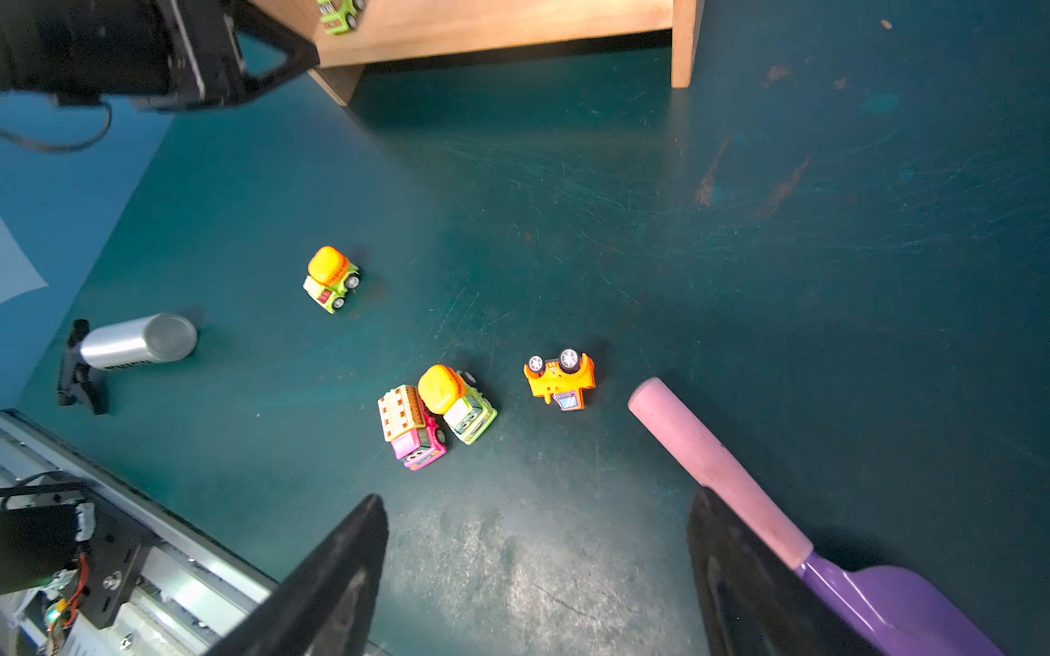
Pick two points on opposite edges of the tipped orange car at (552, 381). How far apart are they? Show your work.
Actual size: about 4.2 cm
Edges: (530, 385), (594, 376)
Size in pixels = sqrt((594 - 530)^2 + (385 - 376)^2) = 65 px
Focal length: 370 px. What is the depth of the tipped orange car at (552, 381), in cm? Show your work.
Depth = focal length * actual size / size in pixels = 370 * 4.2 / 65 = 23.9 cm
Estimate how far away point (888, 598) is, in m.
0.159
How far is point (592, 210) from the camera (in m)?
0.294
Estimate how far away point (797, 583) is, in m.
0.065
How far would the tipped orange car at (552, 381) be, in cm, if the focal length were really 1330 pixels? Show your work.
Depth = focal length * actual size / size in pixels = 1330 * 4.2 / 65 = 85.9 cm
